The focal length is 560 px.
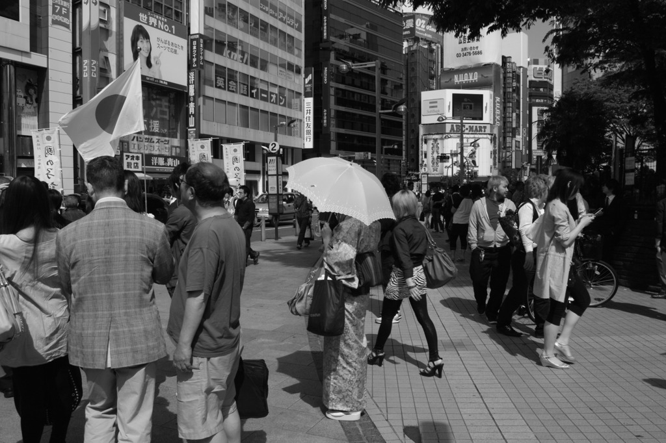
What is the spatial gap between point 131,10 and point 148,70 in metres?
3.82

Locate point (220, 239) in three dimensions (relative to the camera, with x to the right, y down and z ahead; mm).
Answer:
(-578, 92, 2885)

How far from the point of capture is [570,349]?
239 inches

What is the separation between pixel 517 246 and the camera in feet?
21.2

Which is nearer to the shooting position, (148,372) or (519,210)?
(148,372)

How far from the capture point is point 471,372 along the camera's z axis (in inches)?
213

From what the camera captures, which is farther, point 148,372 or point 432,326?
point 432,326

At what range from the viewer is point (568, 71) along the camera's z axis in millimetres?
79125

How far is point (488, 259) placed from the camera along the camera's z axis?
24.4 feet

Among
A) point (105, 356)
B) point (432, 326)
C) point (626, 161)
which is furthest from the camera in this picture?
point (626, 161)

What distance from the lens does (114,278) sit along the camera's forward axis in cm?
281

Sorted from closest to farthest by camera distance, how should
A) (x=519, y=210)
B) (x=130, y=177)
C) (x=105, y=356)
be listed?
(x=105, y=356), (x=130, y=177), (x=519, y=210)

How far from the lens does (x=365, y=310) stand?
4.39m

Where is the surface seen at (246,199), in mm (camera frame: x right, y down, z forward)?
(-1955, -494, 12773)

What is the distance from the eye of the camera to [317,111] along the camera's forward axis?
238 ft

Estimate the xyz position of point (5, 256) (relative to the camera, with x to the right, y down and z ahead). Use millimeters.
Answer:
(-1837, 199, 3158)

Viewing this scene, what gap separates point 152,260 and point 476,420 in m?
2.74

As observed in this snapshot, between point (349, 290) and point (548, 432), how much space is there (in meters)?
1.73

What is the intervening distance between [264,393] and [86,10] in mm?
35512

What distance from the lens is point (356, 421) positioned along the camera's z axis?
4.23 metres

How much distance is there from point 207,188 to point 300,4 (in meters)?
57.6

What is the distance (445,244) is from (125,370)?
51.3 ft

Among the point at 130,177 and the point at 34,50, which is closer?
the point at 130,177
